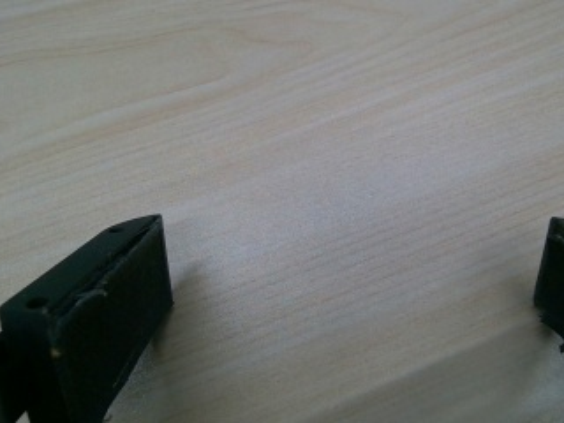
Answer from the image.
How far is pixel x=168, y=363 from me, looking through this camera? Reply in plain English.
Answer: Roughly 3.8 inches from the viewpoint.
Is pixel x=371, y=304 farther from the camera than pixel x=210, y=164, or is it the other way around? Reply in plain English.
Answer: Pixel x=210, y=164.
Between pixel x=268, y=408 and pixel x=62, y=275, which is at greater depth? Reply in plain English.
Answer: Pixel x=268, y=408.
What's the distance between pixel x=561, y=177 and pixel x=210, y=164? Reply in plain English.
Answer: roughly 4.2 inches
